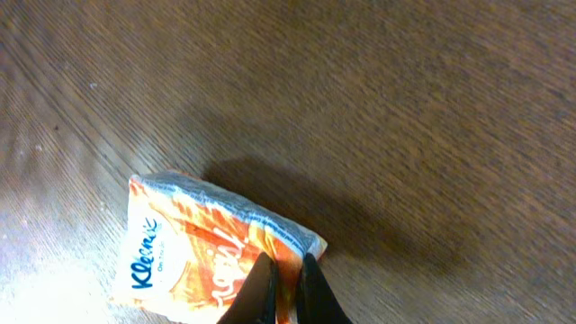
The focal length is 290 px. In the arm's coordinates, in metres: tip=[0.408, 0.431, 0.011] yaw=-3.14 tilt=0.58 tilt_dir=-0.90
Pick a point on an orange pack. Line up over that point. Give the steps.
Orange pack: at (201, 232)
Spot straight below the gripper: (284, 268)
Error right in the image ≈ -0.032 m
Error up in the image ≈ 0.009 m
Image right, in the arm's axes = (cos(yaw), sin(yaw)) = (cos(-3.14), sin(-3.14)) = (-1.000, -0.002)
Image up, in the arm's axes = (-sin(yaw), cos(yaw)) = (0.002, -1.000)
Move = error right × image right + error up × image up = -0.032 × (-1.000, -0.002) + 0.009 × (0.002, -1.000) = (0.032, -0.009) m
Goal = tip + move = (0.408, 0.431) + (0.032, -0.009) = (0.440, 0.422) m
Length of the move = √(0.032² + (-0.009)²) = 0.033 m
Lined up before the move (within 0.02 m)? 0.033 ≥ 0.02, so no
